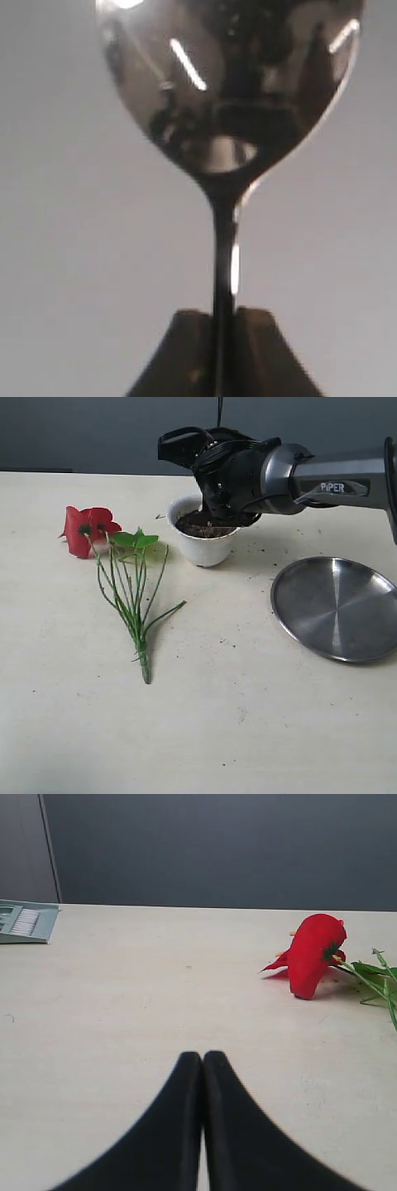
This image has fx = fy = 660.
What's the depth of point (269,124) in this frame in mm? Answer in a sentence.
The depth is 113 mm.
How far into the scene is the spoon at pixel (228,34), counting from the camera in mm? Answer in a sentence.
It's roughly 109 mm from the lens.
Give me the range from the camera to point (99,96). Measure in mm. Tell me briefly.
About 621 mm from the camera.
